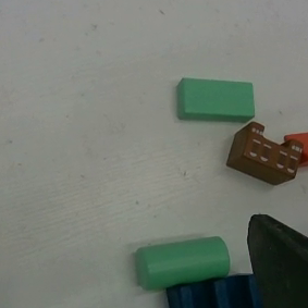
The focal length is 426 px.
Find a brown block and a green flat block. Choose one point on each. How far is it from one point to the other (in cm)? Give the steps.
Brown block: at (264, 154), depth ≈ 31.0 cm
Green flat block: at (215, 99), depth ≈ 32.9 cm
Difference in the image plane ≈ 5.4 cm
Depth difference = 32.9 - 31.0 = 1.9 cm
Total distance = √(difference in the image plane² + depth difference²) = √(5.4² + 1.9²) = 5.7 cm
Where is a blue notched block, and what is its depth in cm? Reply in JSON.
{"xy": [214, 303], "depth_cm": 28.0}
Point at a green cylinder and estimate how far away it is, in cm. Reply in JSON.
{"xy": [181, 261], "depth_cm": 28.1}
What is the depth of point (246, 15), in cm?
37.0
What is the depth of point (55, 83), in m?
0.317
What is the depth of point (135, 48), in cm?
33.8
